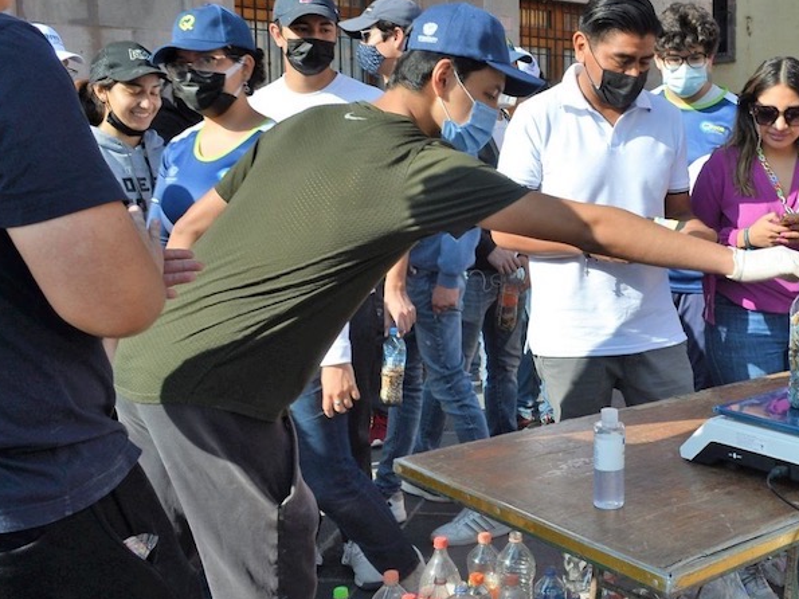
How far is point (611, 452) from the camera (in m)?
1.889
